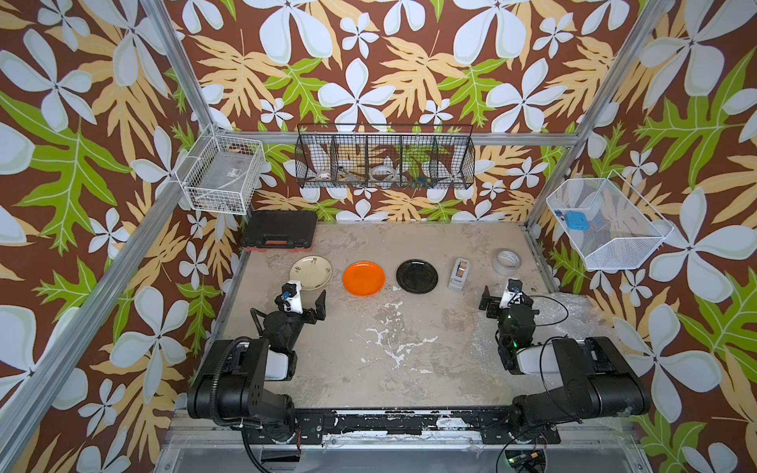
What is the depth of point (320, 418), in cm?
77.1
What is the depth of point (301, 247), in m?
1.107
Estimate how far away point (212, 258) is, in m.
0.974
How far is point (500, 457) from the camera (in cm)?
68.2
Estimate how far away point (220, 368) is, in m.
0.436
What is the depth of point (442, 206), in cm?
120.7
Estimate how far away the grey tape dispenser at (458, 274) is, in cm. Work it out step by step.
Actual span ≈ 12.8 cm
Endpoints: (453, 291), (464, 258)
Apparent span = sqrt((464 - 453)^2 + (291 - 258)^2) = 35 px
Focal length ≈ 290 px
Distance = focal length * actual span / apparent span = 290 * 12.8 / 35 = 106.1 cm
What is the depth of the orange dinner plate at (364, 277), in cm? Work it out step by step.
Actual span ≈ 16.4 cm
Endpoints: (341, 277), (386, 277)
Apparent span = 386 - 341 = 45 px
Distance = focal length * actual span / apparent span = 290 * 16.4 / 45 = 105.7 cm
